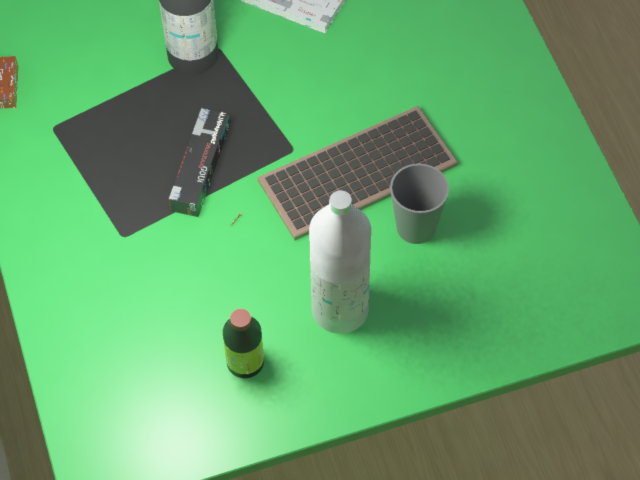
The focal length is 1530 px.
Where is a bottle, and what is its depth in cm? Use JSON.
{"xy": [243, 344], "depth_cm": 221.9}
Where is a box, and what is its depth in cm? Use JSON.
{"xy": [199, 163], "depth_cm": 246.3}
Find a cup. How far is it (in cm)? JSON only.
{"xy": [418, 196], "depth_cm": 242.5}
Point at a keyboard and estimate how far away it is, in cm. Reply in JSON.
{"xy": [354, 168], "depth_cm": 248.1}
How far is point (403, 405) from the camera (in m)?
2.280
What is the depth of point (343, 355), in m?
2.324
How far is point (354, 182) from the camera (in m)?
2.467
